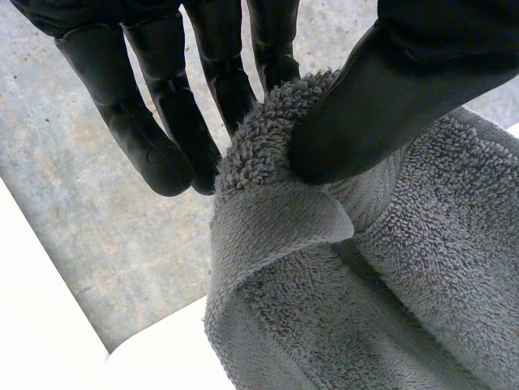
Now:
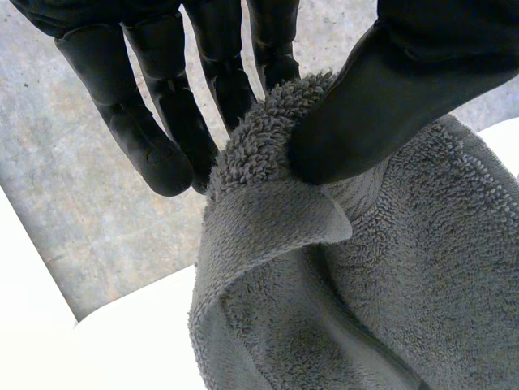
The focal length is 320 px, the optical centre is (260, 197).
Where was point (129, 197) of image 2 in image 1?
[153, 224]
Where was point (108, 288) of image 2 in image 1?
[137, 316]
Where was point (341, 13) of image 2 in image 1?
[354, 21]
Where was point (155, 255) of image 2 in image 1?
[182, 280]
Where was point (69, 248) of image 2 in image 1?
[96, 278]
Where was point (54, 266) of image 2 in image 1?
[83, 298]
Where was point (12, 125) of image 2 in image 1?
[36, 160]
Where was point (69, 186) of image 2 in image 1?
[93, 217]
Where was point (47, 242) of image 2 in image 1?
[75, 274]
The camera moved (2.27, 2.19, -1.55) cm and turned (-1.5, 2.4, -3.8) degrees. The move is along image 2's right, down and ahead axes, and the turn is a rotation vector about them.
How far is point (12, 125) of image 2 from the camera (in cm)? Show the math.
Same point in image 1: (36, 160)
Lens distortion: small
Without the rotation = (36, 160) rotated by (1.5, -2.4, 3.8) degrees = (18, 134)
Disparity in y = 134 - 125 = 9 px, too small to triangulate
Estimated depth: about 61.0 cm
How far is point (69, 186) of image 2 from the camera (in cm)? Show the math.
Same point in image 1: (93, 217)
Lens distortion: small
Without the rotation = (93, 217) rotated by (1.5, -2.4, 3.8) degrees = (75, 197)
Disparity in y = 197 - 186 = 11 px
Pixels from centre = 197 - 197 = 0 px
Depth = (focal length * move down - pixels from centre * move ahead) / disparity = (320 * 2.19 - 0 * (-1.55)) / 11 = (700.8 - 0) / 11 = 700.8 / 11 = 63.7 cm
